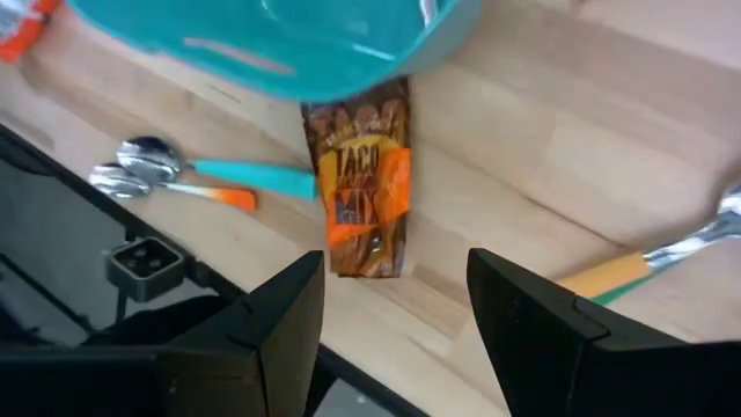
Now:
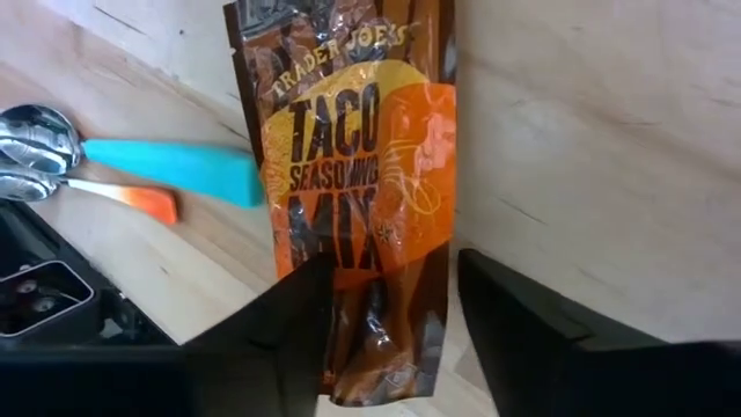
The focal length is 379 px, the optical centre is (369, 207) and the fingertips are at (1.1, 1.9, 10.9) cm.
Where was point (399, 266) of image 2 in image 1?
[386, 221]
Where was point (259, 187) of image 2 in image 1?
[317, 188]
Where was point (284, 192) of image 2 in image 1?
[332, 190]
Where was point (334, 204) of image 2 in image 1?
[356, 195]
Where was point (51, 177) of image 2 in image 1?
[152, 183]
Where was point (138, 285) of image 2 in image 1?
[212, 250]
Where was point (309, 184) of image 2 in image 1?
[345, 187]
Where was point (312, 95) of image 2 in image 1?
[346, 146]
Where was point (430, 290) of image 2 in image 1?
[400, 231]
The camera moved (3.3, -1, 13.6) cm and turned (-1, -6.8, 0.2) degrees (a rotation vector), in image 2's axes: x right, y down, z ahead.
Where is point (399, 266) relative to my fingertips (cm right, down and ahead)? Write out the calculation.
Same point in image 1: (386, 221)
Lens distortion: small
Corrected for the turn = (386, 221) rotated by (1, 6.8, -0.2) degrees = (432, 214)
Disparity in y = 214 − 266 = -52 px
Pixels from centre = 214 − 207 = 7 px
Depth = (focal length × move down − pixels from centre × move ahead) ÷ disparity = (379 × (-1) − 7 × 13.6) ÷ (-52) = (-379 − 95.2) ÷ (-52) = -474.2 ÷ (-52) = 9.1 cm
Right of the camera = (x − centre x) × depth ÷ focal length = (399 − 369) × 9.1 ÷ 379 = 0.7 cm
Down from the camera = (y − centre y) × depth ÷ focal length = (266 − 207) × 9.1 ÷ 379 = 1.4 cm
Offset = (right, down, depth) − fingertips = (0.7, 1.4, 9.1) − (1.1, 1.9, 10.9) = (-0.4, -0.5, -1.8) cm
Is that point where the fingertips would close? maybe
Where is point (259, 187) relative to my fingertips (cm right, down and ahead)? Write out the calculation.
Same point in image 1: (317, 188)
Lens distortion: small
Corrected for the turn = (317, 188) rotated by (1, 6.8, -0.2) degrees = (362, 182)
Disparity in x = 362 − 259 = 103 px
Pixels from centre = 362 − 369 = -7 px
Depth = (focal length × move right − pixels from centre × move ahead) ÷ disparity = (379 × 3.3 − (-7) × 13.6) ÷ 103 = (1250.7 − (-95.2)) ÷ 103 = 1345.9 ÷ 103 = 13.1 cm
Right of the camera = (x − centre x) × depth ÷ focal length = (259 − 369) × 13.1 ÷ 379 = -3.8 cm
Down from the camera = (y − centre y) × depth ÷ focal length = (187 − 207) × 13.1 ÷ 379 = -0.7 cm
Offset = (right, down, depth) − fingertips = (-3.8, -0.7, 13.1) − (1.1, 1.9, 10.9) = (-4.9, -2.6, 2.2) cm
Is that point where the fingertips would close? no
